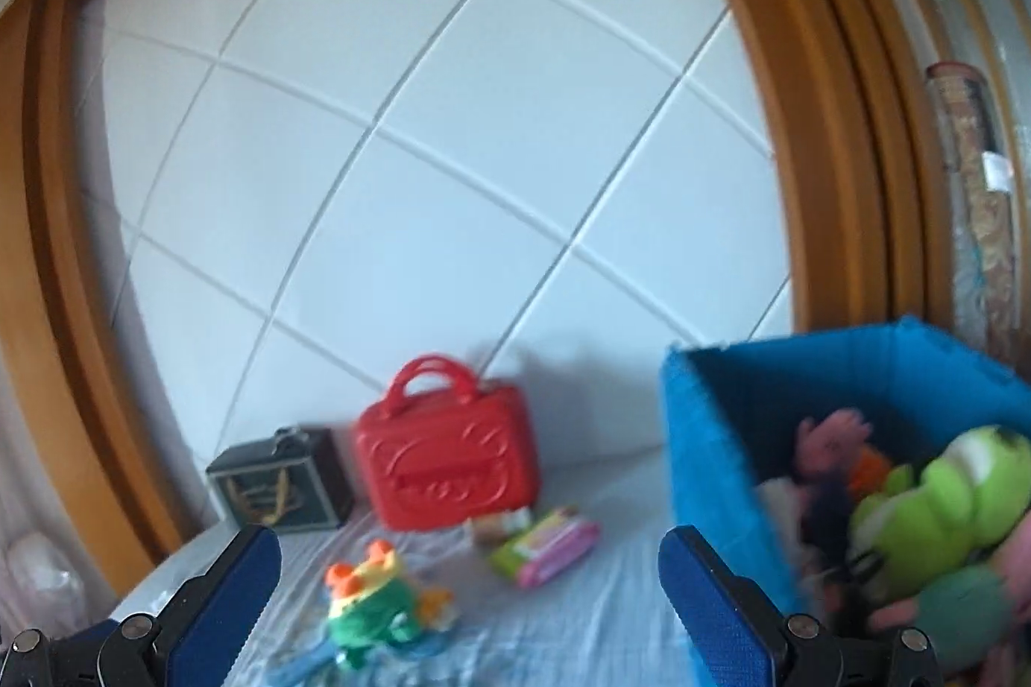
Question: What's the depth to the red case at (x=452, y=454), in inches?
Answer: 28 inches

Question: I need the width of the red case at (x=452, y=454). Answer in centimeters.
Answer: 28 centimeters

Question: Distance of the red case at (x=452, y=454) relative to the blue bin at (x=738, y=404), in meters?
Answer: 0.43 meters

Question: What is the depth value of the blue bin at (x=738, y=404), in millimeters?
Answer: 526 millimeters

